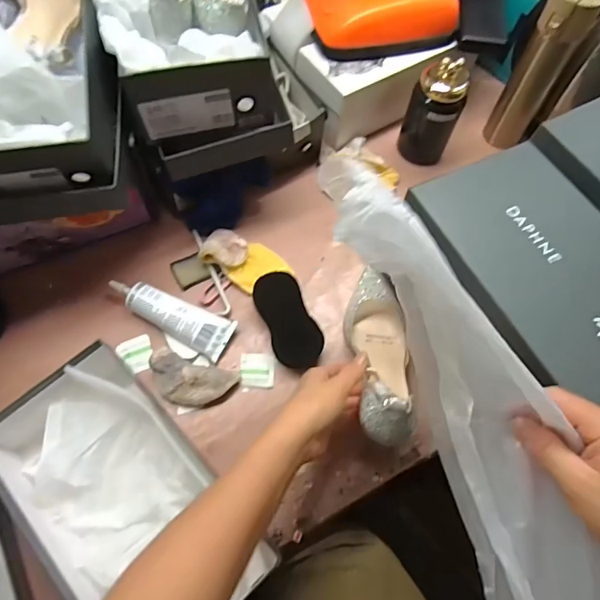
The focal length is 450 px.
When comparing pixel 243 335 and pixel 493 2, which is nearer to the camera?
pixel 243 335

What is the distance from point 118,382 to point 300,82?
0.514 metres

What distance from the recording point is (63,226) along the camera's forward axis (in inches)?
23.24

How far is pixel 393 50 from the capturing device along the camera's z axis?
0.665 meters

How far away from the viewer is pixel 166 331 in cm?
57.9

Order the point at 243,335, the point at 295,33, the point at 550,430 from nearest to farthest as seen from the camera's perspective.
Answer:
1. the point at 550,430
2. the point at 243,335
3. the point at 295,33

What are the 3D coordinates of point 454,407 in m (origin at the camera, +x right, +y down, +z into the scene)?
(0.117, 0.082, 0.338)

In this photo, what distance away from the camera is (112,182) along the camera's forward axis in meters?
0.467

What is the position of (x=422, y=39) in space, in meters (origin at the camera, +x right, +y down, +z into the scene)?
(0.182, -0.388, 0.664)

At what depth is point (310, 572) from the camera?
49.3 cm

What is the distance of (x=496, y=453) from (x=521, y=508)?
0.040 m

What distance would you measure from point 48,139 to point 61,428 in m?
0.297

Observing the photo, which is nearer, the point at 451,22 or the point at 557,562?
the point at 557,562

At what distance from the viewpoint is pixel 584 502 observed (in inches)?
11.34

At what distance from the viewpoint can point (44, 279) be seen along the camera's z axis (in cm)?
61.6

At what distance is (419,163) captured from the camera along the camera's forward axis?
2.422 ft

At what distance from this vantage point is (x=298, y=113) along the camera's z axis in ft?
2.283

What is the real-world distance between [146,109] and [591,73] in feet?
2.115

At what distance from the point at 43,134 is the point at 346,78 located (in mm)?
420

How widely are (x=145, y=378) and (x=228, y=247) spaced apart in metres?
0.202

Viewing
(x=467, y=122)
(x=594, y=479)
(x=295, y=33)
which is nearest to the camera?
(x=594, y=479)

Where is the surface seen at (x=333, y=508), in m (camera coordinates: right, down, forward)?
(0.038, 0.238, 0.509)

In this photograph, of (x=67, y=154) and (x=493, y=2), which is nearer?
(x=67, y=154)
